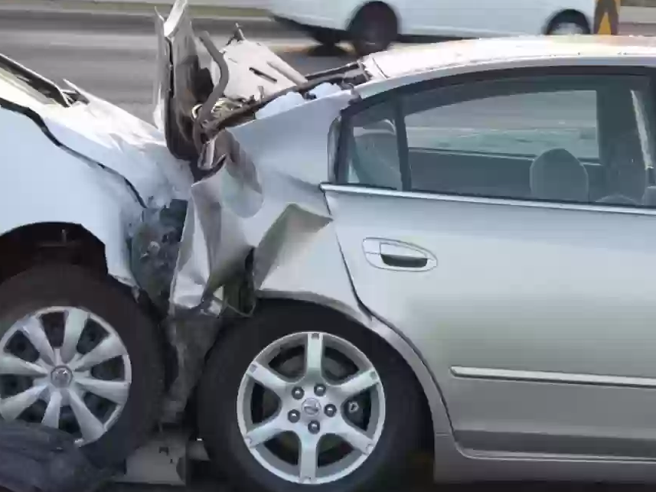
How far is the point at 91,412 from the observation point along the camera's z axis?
179 inches

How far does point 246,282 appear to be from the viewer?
435cm

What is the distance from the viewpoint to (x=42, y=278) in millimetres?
4499

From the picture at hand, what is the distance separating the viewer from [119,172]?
465cm

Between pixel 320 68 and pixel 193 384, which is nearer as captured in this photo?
pixel 193 384

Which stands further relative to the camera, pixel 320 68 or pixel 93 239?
pixel 320 68

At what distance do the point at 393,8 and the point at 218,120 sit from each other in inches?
570

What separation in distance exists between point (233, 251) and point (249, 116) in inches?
26.5

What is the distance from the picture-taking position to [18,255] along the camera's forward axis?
15.6ft

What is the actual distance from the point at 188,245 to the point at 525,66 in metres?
1.27

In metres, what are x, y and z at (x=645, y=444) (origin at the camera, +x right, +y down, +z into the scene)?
(1.01, 0.63, 4.39)

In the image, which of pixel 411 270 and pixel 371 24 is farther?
pixel 371 24

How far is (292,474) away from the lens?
445 cm

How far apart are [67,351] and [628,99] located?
207 cm

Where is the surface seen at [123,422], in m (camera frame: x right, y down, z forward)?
(-0.68, 0.59, 4.51)

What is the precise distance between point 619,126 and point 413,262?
0.94 metres

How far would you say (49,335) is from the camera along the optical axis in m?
4.53

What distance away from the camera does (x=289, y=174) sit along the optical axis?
444 centimetres

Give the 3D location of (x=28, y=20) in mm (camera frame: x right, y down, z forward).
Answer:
(-4635, -3498, 21041)

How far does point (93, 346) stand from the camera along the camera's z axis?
4.52 metres

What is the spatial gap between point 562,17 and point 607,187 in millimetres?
15538
